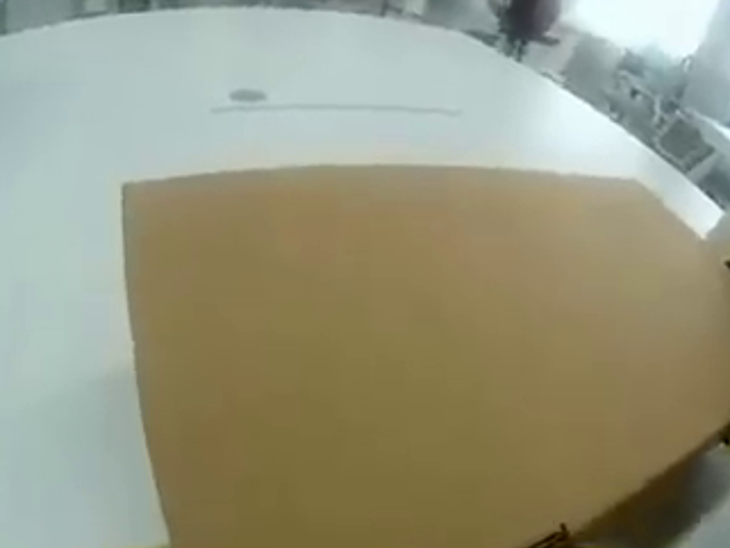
The surface at (x=180, y=60) is how far from the camera? 55.8 centimetres.
Not the pixel distance, the real one: how far is the surface at (x=626, y=19) from the surface at (x=180, y=60)? 390.4 centimetres.
Does the surface at (x=185, y=82) lie farther from the camera than the surface at (x=697, y=544)? Yes or no? Yes.
